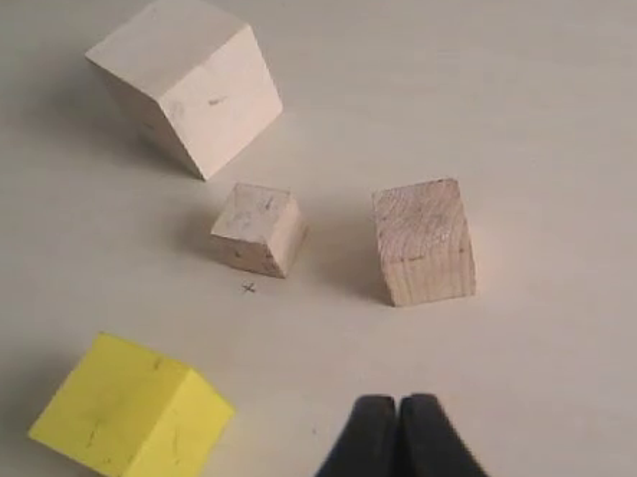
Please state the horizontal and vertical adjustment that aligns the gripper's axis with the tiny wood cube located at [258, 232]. Go 7.3 centimeters left and 5.8 centimeters down.
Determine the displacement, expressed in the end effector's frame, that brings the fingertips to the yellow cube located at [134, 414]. Shift 12.0 centimeters left, 11.8 centimeters down and 19.2 centimeters forward.
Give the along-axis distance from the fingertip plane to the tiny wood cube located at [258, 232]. Around 28.7 centimeters forward.
